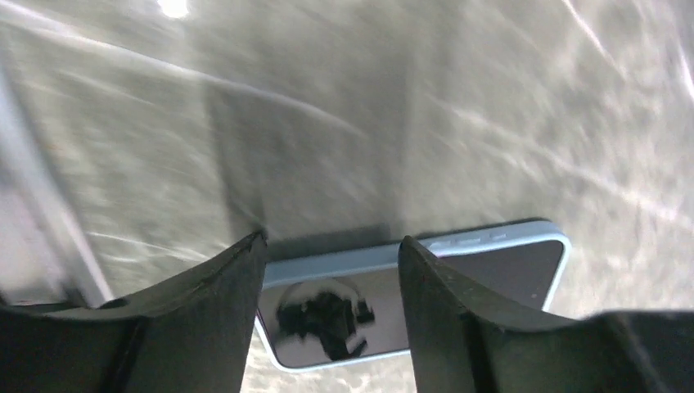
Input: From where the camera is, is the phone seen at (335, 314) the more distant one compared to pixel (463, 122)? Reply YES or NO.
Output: YES
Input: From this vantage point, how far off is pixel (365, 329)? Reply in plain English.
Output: The photo places pixel (365, 329) at a depth of 18.0 centimetres.
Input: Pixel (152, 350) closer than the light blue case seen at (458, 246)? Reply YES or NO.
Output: YES
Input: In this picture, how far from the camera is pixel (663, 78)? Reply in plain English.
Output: Pixel (663, 78) is at a depth of 13.3 centimetres.
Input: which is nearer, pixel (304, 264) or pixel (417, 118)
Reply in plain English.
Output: Checking pixel (304, 264) against pixel (417, 118), the one with less depth is pixel (417, 118).
